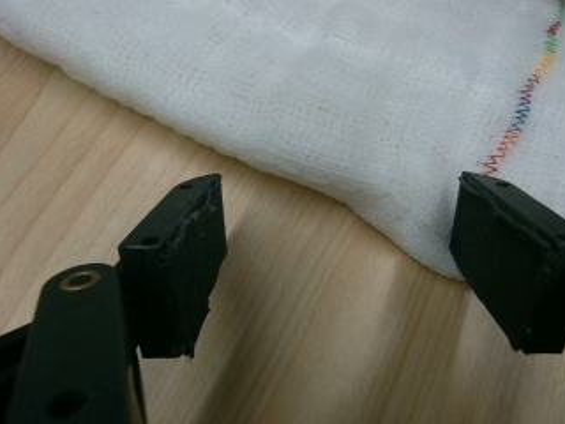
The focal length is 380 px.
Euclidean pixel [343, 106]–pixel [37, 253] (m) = 0.096
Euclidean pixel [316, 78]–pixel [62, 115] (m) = 0.082
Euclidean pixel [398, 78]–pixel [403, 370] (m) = 0.088
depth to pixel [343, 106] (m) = 0.117
